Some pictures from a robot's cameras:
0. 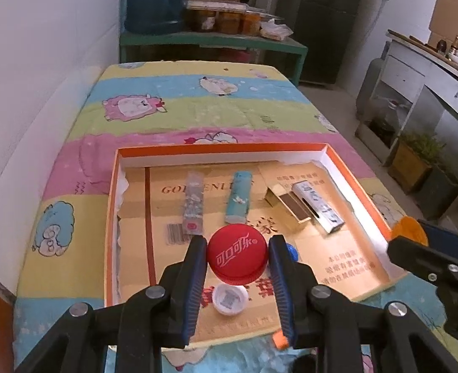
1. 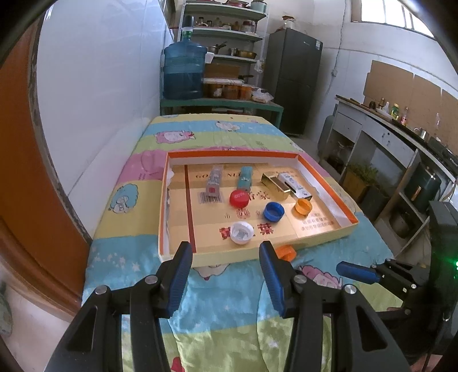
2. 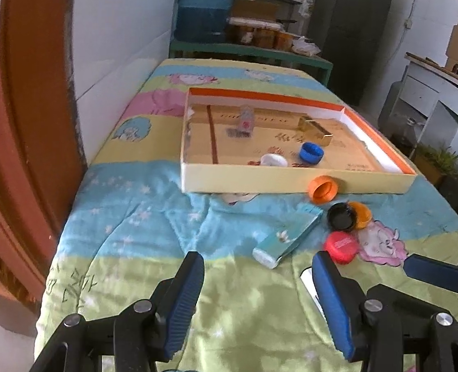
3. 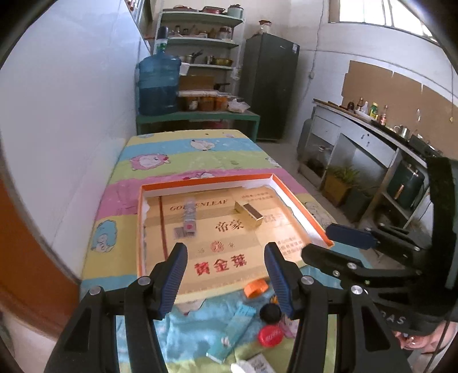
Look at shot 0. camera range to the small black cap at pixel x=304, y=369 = 16cm.
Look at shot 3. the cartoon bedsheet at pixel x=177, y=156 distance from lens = 50cm.
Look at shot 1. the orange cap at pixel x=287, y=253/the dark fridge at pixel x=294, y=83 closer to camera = The orange cap.
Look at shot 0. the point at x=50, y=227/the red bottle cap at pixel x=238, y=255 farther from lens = The point at x=50, y=227.
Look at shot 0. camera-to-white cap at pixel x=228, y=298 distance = 21cm.
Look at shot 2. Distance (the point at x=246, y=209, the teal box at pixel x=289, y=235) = 5cm.
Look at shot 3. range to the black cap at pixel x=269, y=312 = 18cm.
